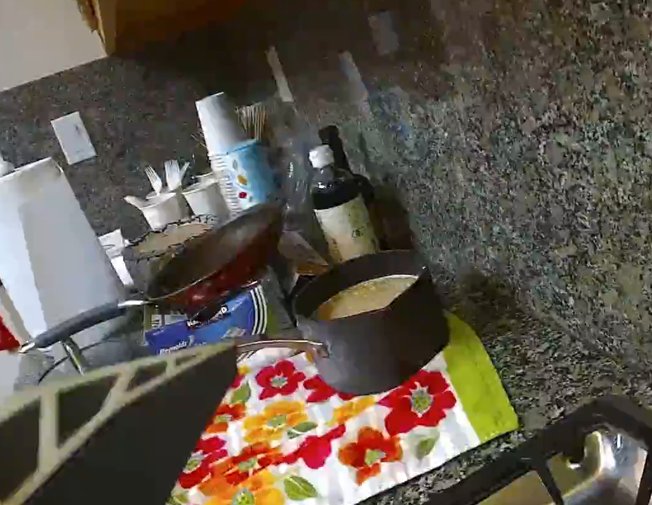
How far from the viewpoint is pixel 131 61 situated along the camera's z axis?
1.552 metres

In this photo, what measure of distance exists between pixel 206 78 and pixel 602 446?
1405 mm

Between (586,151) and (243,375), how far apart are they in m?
0.476

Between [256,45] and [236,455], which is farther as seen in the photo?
[256,45]

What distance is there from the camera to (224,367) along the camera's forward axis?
0.104 meters

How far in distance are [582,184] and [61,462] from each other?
466 mm

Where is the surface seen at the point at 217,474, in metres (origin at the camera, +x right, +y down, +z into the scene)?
(-0.103, 0.206, 0.600)

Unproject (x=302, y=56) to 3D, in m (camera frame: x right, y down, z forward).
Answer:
(-0.049, -0.329, 1.039)

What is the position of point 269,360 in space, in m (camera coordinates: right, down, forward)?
(-0.069, 0.128, 0.757)

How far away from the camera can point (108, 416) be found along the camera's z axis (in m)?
0.082

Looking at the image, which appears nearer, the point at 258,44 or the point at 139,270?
the point at 139,270

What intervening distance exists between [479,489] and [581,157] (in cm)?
26.2

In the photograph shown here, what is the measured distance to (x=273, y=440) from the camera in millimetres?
619

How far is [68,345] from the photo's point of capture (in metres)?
0.861

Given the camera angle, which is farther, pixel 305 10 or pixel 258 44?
pixel 258 44

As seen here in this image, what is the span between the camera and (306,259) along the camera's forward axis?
860 mm

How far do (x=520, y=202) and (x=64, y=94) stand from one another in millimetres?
1297

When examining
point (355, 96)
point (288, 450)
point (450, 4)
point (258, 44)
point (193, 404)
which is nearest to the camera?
point (193, 404)

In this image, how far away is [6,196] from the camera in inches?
37.27

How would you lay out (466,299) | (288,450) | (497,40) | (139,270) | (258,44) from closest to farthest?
1. (497,40)
2. (288,450)
3. (466,299)
4. (139,270)
5. (258,44)

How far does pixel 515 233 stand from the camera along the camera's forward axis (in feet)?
1.997

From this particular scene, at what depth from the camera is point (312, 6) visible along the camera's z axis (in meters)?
0.904

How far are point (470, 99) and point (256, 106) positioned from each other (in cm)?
99.1
